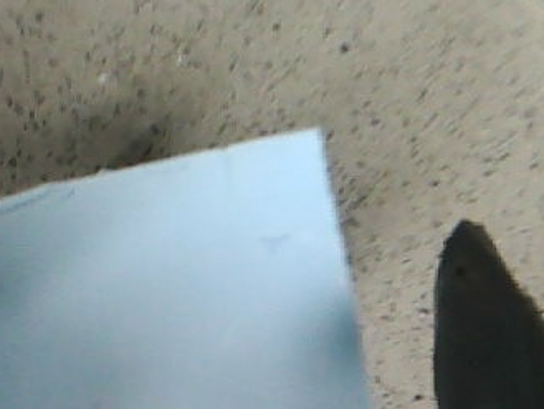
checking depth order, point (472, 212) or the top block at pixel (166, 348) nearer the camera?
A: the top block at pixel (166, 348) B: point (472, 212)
A: the top block at pixel (166, 348)
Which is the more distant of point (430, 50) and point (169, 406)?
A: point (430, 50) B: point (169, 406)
A: point (430, 50)
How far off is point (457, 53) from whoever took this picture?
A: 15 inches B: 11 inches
B: 11 inches
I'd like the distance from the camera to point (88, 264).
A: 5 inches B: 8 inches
A: 5 inches
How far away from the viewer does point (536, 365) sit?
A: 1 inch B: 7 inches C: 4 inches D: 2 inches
C: 4 inches
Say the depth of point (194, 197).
5 inches
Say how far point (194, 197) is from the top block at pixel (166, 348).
1 inch
